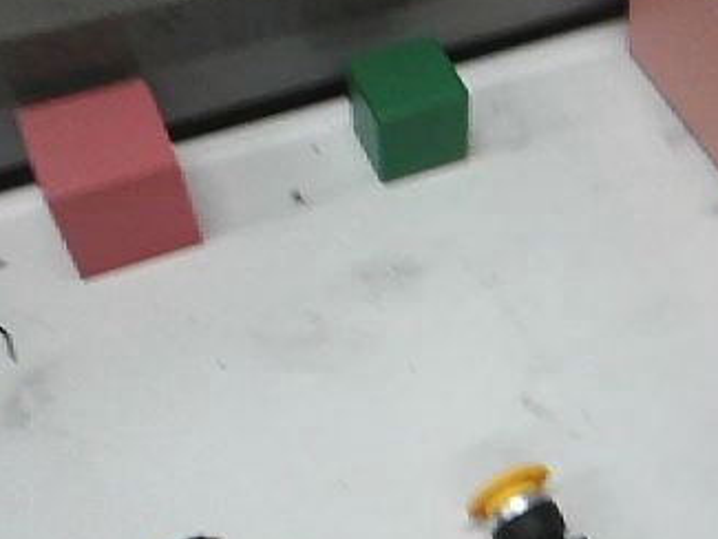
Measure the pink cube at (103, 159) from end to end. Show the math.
Actual span ≈ 7.9 cm
Edges: (83, 94), (136, 262)
Span in the image = √((136 - 83)² + (262 - 94)²) = 176 px
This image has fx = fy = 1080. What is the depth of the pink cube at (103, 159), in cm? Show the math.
Distance from the camera = focal length · actual span / span in the image = 1080 · 7.9 / 176 = 48.5 cm
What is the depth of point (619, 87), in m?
0.597
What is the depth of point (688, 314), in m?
0.514
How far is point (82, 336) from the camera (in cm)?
49.7
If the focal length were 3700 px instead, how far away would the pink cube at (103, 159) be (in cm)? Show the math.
Distance from the camera = focal length · actual span / span in the image = 3700 · 7.9 / 176 = 166.1 cm
